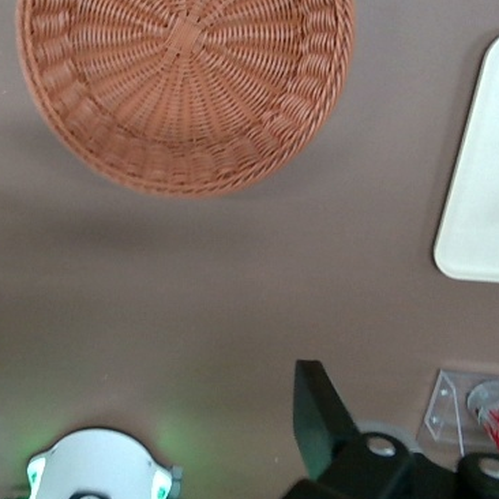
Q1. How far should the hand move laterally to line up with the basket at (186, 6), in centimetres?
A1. right 1.8 centimetres

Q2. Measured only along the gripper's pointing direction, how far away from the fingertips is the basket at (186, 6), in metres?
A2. ~0.356 metres

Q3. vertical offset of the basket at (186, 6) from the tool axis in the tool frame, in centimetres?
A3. up 17.3 centimetres

